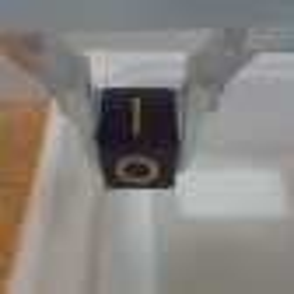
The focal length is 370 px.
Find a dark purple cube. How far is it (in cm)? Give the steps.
Location: (138, 138)
Opposite edges: (96, 138), (176, 138)
Apparent size = 176 - 96 = 80 px
Actual size: about 3.9 cm
Distance = focal length * actual size / apparent size = 370 * 3.9 / 80 = 18.0 cm
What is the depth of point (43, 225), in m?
0.20
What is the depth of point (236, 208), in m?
0.32
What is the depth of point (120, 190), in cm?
32.3
